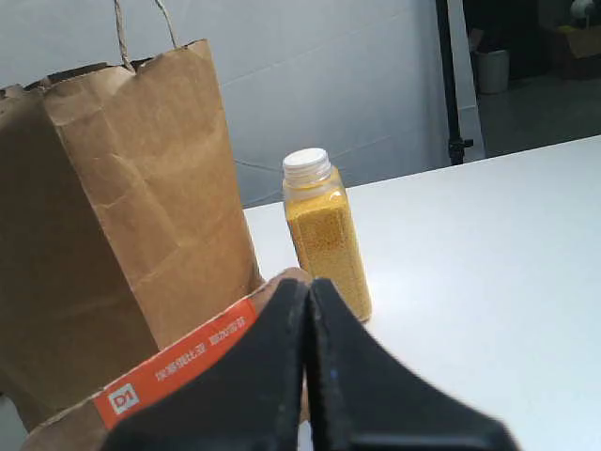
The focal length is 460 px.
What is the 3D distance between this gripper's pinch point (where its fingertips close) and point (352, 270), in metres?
0.283

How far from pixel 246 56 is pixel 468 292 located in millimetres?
647

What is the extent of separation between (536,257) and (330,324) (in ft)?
1.377

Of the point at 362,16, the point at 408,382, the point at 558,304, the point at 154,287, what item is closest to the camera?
the point at 408,382

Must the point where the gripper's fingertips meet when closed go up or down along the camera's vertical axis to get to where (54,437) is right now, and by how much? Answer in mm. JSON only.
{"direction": "down", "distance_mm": 44}

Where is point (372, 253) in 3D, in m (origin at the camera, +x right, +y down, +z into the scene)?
(0.082, 0.053, 0.522)

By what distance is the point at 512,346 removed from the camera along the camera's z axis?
0.357 meters

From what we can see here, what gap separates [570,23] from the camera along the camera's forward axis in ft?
10.812

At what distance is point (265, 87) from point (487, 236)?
56.3cm

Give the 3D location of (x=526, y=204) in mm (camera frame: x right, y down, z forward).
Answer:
(262, -2, 540)

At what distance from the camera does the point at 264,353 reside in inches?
3.09

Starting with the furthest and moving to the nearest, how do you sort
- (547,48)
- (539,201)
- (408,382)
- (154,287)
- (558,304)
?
(547,48) > (539,201) > (558,304) > (154,287) > (408,382)

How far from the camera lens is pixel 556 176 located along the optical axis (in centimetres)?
58.5

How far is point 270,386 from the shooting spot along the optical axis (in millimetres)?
67

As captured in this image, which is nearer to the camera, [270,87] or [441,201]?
[441,201]

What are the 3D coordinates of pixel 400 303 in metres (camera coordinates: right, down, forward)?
(0.094, 0.091, 0.432)

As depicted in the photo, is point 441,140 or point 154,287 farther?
point 441,140

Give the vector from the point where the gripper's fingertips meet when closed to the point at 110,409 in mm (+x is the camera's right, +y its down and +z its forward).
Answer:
(-68, 38, 44)

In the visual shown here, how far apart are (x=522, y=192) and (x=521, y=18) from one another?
3300mm

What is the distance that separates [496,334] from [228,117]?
0.696m

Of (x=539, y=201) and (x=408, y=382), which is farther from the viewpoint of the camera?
(x=539, y=201)

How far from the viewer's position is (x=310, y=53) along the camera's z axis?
89.4 cm

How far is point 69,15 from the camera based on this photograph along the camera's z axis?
0.854 metres

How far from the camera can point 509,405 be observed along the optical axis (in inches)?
12.29

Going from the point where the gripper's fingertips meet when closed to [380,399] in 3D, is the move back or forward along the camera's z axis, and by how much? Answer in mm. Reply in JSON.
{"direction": "back", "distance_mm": 57}

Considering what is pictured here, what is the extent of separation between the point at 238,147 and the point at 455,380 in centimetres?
70.6

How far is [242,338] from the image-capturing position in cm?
8.5
